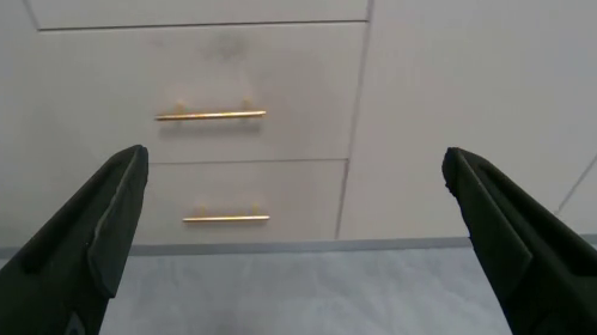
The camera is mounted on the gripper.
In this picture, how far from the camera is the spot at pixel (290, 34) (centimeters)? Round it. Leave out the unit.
49

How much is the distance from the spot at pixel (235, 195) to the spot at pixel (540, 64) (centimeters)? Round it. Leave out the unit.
50

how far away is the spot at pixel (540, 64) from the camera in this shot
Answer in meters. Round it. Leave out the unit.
0.55

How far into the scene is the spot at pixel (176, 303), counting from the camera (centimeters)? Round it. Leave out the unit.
70

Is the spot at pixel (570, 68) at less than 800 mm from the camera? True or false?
true

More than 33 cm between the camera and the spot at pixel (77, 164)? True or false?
true

